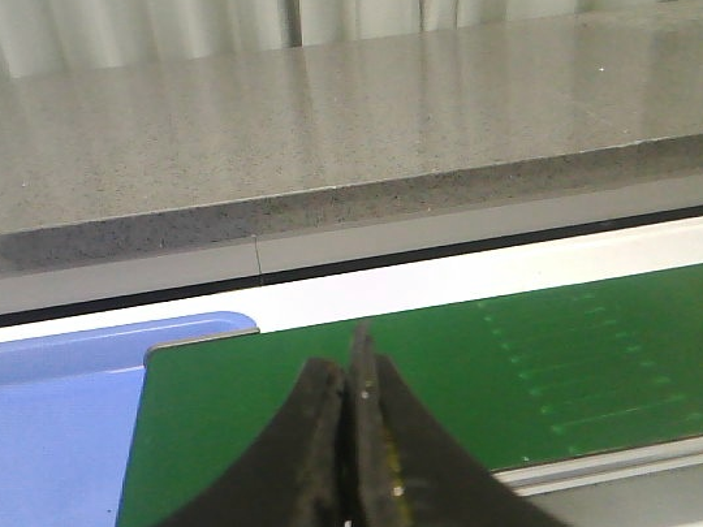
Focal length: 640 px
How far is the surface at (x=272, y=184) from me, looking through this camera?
Close to 61.2 centimeters.
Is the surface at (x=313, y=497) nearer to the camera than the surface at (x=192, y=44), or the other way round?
The closer one is the surface at (x=313, y=497).
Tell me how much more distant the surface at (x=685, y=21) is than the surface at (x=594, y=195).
The surface at (x=685, y=21) sits 40.0 centimeters further back.
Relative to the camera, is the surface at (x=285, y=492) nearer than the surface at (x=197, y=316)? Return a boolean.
true
